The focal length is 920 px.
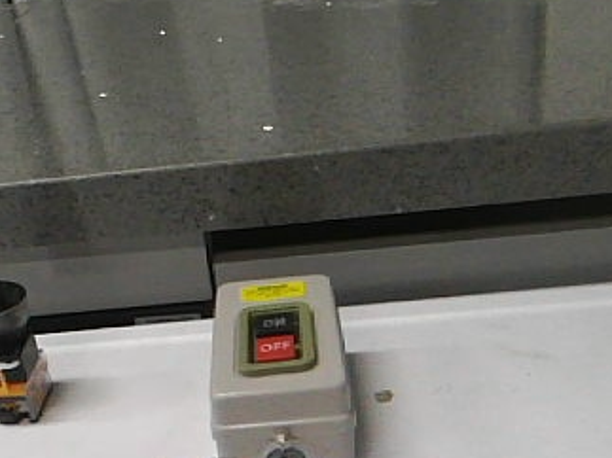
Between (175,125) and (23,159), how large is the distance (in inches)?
3.59

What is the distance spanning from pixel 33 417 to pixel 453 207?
23.9cm

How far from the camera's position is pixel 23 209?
0.49 meters

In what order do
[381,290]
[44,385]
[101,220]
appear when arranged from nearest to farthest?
[44,385] < [101,220] < [381,290]

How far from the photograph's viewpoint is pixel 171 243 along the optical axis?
20.00 inches

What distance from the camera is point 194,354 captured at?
0.49m

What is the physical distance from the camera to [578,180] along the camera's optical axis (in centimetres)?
48.8

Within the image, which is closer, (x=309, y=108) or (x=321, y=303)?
(x=321, y=303)

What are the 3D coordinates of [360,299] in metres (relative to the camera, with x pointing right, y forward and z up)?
(0.031, 0.526, -0.040)

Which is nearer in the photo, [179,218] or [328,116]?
[179,218]

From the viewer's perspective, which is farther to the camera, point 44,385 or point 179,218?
point 179,218

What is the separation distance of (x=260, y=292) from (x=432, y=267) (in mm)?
121

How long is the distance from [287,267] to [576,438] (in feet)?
0.60

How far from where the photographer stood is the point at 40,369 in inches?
17.81

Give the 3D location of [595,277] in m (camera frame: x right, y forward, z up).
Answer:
(0.156, 0.525, -0.027)

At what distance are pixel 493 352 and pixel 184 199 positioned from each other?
175 mm

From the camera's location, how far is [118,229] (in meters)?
0.49

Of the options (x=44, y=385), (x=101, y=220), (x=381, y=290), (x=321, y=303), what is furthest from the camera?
(x=381, y=290)

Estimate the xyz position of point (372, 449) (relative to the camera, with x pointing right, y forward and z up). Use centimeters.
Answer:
(2.9, 40.5, -9.6)

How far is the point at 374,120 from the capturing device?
517 millimetres

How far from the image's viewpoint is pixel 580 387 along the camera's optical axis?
1.434 ft

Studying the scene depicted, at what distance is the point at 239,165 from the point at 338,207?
0.06 m

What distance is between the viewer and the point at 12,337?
0.43 meters
